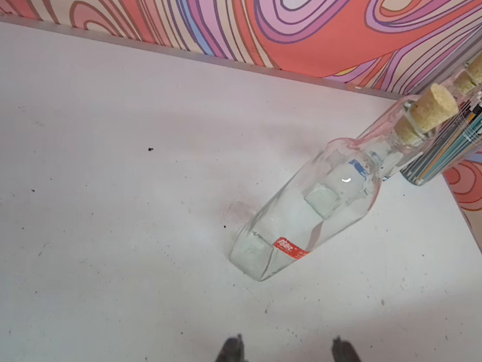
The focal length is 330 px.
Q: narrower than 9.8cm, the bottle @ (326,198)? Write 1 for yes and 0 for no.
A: 1
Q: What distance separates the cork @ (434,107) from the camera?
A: The cork @ (434,107) has a depth from the camera of 19.7cm.
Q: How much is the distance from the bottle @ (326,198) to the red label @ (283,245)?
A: From the bottle @ (326,198) to the red label @ (283,245) it is 7.6cm.
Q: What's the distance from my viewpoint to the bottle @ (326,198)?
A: The camera sees the bottle @ (326,198) at a depth of 26.1cm.
